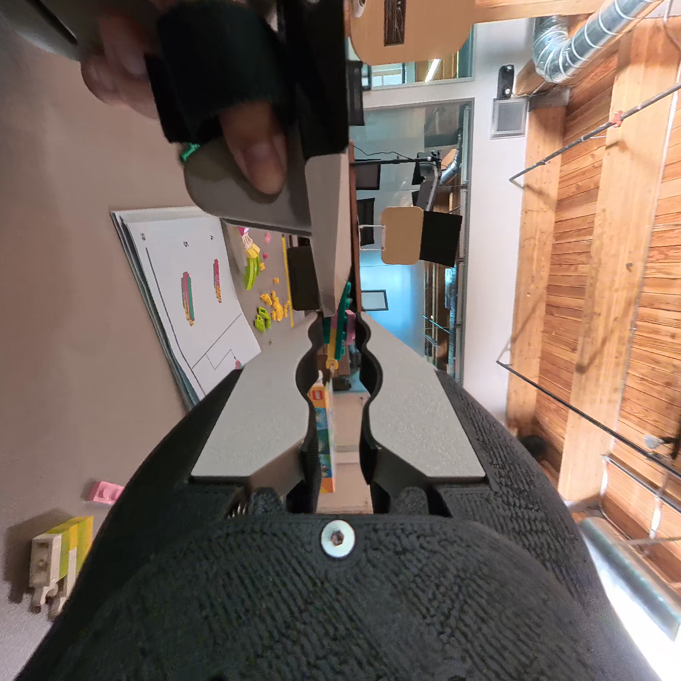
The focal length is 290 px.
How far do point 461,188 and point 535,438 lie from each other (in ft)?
11.625

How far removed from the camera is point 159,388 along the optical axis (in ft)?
0.580

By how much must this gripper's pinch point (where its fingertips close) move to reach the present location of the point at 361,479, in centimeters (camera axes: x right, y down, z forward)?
(34.7, 233.6, 462.6)

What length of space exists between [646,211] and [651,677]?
3.700 m

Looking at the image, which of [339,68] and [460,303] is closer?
[339,68]

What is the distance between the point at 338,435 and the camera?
4.605 metres

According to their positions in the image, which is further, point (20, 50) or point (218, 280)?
point (218, 280)

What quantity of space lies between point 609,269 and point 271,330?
11.092ft

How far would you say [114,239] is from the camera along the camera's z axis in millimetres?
149

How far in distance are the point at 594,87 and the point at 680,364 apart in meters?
2.864

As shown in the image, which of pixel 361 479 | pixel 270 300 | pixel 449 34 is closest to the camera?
pixel 270 300

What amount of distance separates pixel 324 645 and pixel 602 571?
3369 mm

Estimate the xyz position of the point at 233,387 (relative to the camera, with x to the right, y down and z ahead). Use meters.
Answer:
(-0.033, 0.014, 0.089)

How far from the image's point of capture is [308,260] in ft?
1.891

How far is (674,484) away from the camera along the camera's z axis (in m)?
2.421

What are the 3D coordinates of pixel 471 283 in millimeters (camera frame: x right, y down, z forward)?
(1800, -775, 3914)

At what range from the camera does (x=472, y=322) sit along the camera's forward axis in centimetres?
404.7

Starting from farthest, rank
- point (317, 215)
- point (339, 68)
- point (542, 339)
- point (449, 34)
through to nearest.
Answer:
point (542, 339), point (449, 34), point (317, 215), point (339, 68)

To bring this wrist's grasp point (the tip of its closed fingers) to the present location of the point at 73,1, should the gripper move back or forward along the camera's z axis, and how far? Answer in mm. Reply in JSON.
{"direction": "back", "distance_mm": 63}

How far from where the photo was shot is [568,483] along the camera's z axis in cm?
313.0

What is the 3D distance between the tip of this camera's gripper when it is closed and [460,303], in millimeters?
4299

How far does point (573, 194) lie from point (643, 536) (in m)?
3.594

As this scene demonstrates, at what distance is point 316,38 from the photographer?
0.257 feet

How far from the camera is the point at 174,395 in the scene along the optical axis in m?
0.191

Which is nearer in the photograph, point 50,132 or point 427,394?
point 427,394

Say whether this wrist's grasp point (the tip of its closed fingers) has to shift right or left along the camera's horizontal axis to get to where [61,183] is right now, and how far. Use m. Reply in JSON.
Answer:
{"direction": "left", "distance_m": 0.119}

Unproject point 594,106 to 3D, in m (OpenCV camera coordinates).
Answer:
(2.623, -2.407, 2.944)
